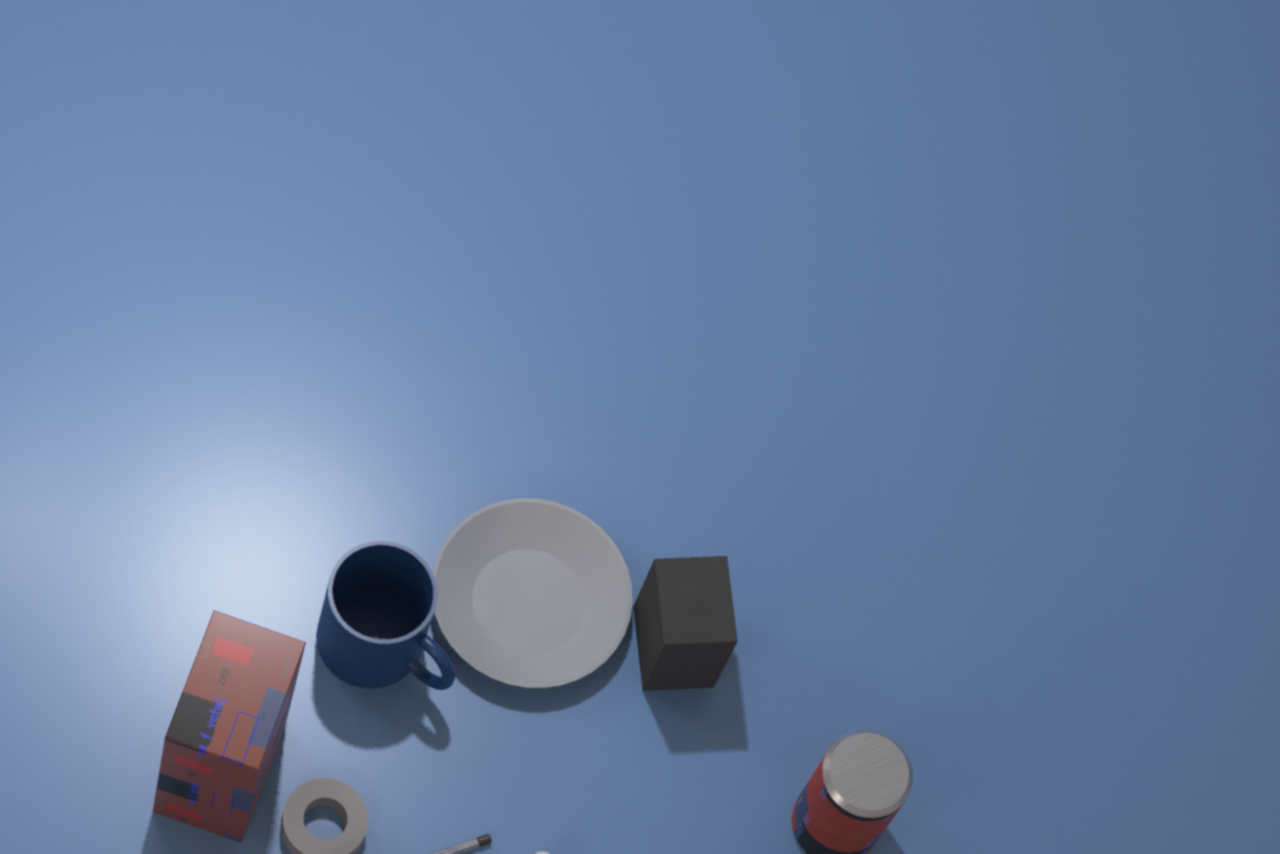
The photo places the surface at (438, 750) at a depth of 2.95 m.
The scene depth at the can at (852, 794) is 2.85 m.
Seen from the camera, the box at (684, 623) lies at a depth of 2.91 m.
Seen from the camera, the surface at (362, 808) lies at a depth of 2.90 m.
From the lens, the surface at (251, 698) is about 2.76 m away.
